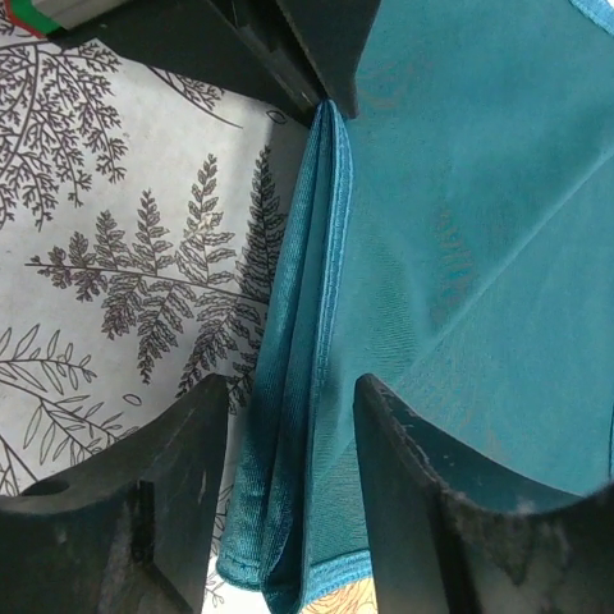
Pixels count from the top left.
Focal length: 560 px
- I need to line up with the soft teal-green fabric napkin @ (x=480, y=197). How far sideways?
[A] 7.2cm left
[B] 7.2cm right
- [B]
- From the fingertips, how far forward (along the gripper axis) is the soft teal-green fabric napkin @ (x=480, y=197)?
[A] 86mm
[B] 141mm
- [A]
